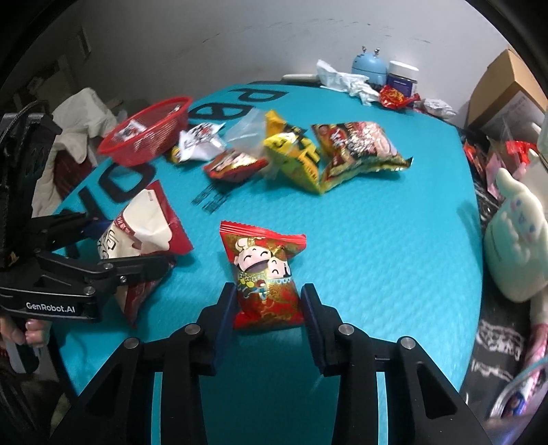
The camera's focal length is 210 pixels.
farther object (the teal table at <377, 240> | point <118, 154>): Point <118, 154>
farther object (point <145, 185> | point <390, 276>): Point <145, 185>
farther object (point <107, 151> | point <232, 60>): Point <232, 60>
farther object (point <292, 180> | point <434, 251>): Point <292, 180>
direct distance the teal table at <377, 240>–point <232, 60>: 72.2 cm
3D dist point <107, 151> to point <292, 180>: 26.4 cm
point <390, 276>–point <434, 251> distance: 4.9 cm
